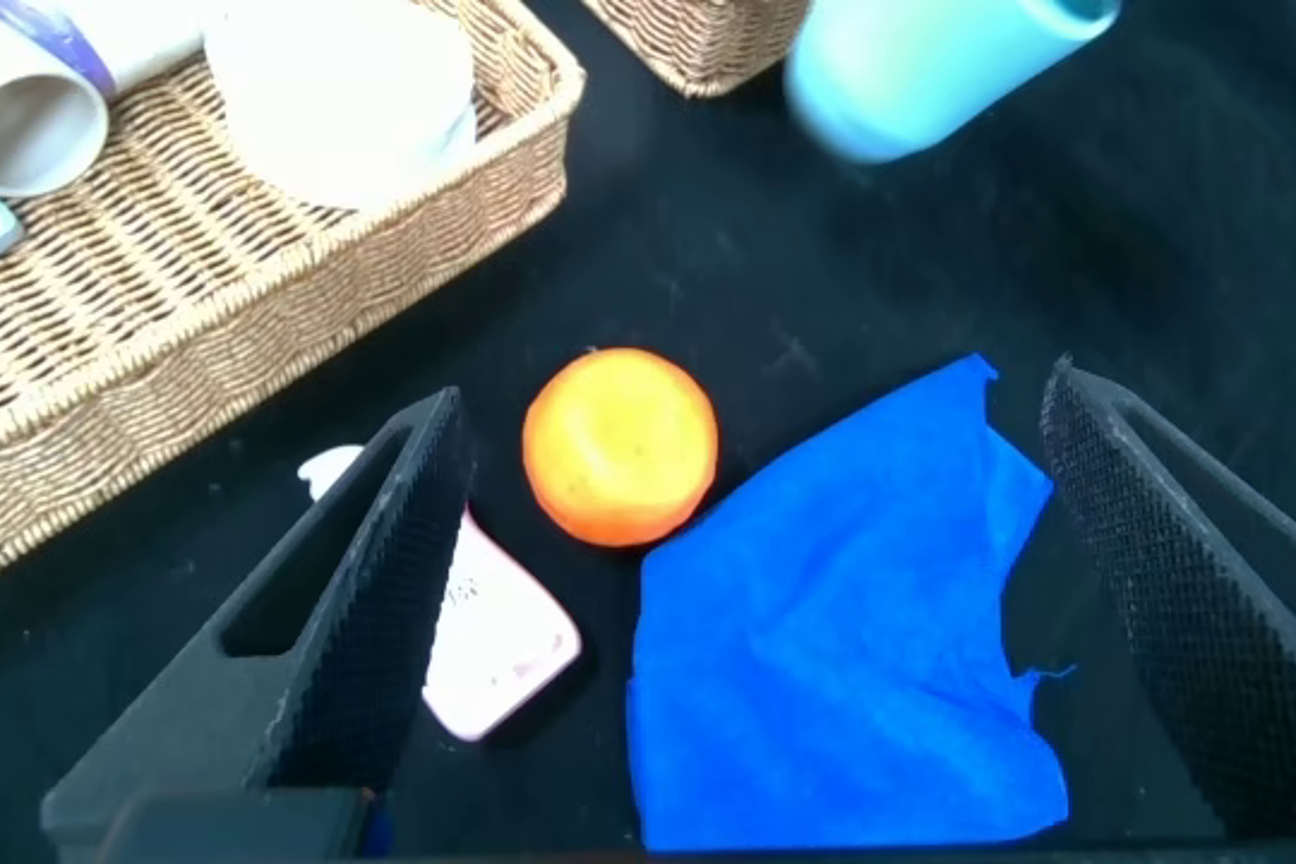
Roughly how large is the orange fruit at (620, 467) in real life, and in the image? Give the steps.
True span ≈ 7.3 cm
Edges: (620, 349), (620, 546)
Apparent span = 546 − 349 = 197 px
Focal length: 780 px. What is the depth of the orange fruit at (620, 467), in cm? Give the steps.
Distance from the camera = focal length × true span ÷ apparent span = 780 × 7.3 ÷ 197 = 28.9 cm
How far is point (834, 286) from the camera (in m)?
0.389
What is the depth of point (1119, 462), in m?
0.099
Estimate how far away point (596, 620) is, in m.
0.298
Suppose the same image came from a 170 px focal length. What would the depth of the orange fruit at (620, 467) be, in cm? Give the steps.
Distance from the camera = focal length × true span ÷ apparent span = 170 × 7.3 ÷ 197 = 6.3 cm
